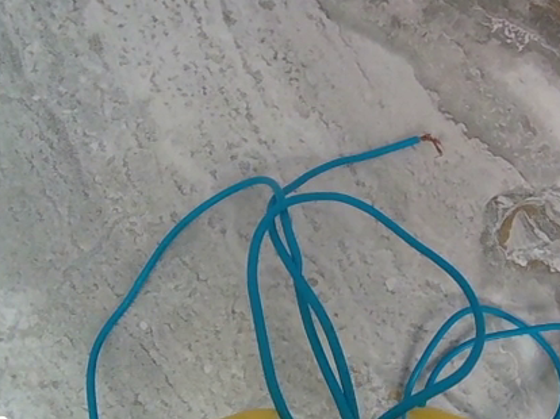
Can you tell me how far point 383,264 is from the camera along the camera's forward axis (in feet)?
0.45

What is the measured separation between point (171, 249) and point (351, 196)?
47 millimetres

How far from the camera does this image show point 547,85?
145 millimetres

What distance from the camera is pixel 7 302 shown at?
0.13 metres

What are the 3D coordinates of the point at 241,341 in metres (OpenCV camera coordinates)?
(-0.010, 0.033, 0.135)

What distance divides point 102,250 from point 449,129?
3.74 inches

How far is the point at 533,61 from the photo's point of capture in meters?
0.14

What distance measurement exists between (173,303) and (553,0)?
0.13 m

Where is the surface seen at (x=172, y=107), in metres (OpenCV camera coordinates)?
(-0.026, -0.025, 0.136)

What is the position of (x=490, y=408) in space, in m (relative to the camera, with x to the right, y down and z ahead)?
(0.058, 0.055, 0.139)

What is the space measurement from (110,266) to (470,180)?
0.10 meters

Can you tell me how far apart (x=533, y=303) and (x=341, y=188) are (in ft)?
0.21

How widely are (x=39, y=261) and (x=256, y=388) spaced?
6.1 centimetres

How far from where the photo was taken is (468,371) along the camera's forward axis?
0.14 meters

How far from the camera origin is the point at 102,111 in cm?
13.5

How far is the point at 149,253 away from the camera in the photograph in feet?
0.44

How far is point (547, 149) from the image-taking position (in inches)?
5.66

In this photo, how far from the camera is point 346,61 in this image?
0.14m
